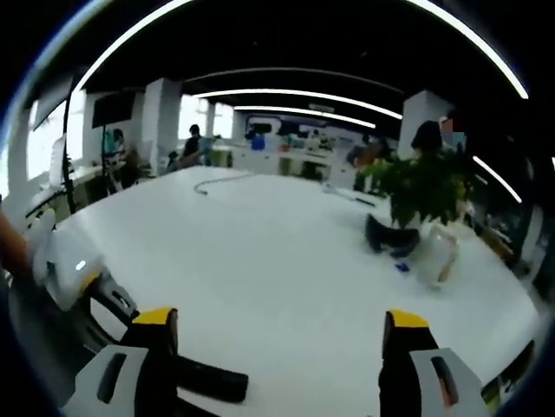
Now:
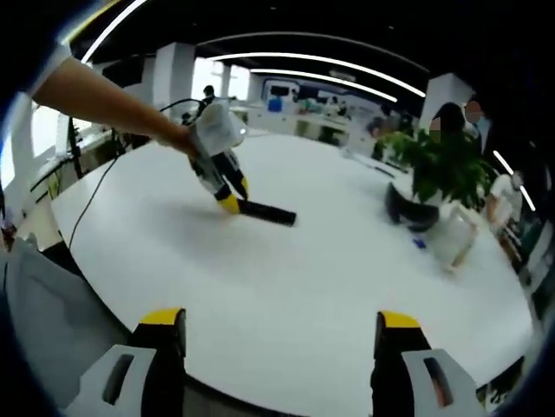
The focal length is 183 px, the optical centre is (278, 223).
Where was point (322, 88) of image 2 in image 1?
[302, 122]
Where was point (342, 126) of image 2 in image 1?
[323, 159]
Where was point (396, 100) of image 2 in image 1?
[375, 126]
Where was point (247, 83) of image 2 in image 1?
[231, 121]
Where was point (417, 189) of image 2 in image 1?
[396, 215]
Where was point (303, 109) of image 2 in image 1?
[285, 145]
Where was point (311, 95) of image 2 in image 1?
[293, 130]
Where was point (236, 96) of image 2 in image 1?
[220, 135]
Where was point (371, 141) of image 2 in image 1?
[352, 171]
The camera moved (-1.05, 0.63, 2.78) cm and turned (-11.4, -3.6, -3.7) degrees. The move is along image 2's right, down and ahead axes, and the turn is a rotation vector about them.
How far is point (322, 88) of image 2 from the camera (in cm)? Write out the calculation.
Match in image 1: (302, 122)
Lens distortion: too large to triangulate
Depth by eye ≈ 320.5 cm
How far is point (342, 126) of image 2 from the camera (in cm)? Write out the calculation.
Match in image 1: (323, 159)
Lens distortion: too large to triangulate
Depth by eye ≈ 222.6 cm
